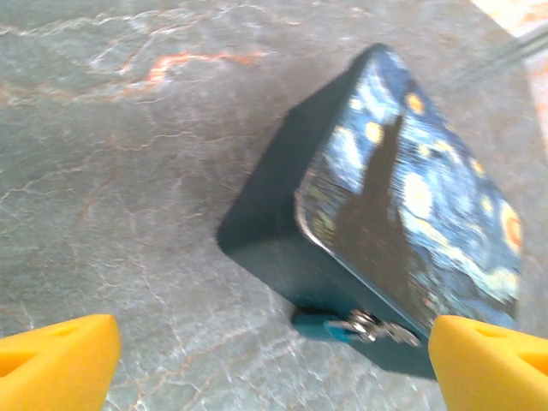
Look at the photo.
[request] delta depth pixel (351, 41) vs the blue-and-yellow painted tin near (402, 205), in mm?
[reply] About 139 millimetres further away.
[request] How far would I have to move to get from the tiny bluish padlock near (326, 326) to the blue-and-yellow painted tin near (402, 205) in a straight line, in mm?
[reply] 76 millimetres
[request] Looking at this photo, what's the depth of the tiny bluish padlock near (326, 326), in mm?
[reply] 182 millimetres from the camera.
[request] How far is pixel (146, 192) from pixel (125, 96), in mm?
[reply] Best guess: 51 millimetres.
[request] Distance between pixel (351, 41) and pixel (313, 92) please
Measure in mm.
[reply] My estimate is 85 millimetres.
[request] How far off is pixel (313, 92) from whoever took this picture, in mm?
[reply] It's about 255 millimetres away.
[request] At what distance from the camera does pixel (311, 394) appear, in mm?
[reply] 198 millimetres.
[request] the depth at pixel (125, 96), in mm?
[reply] Its depth is about 172 millimetres.
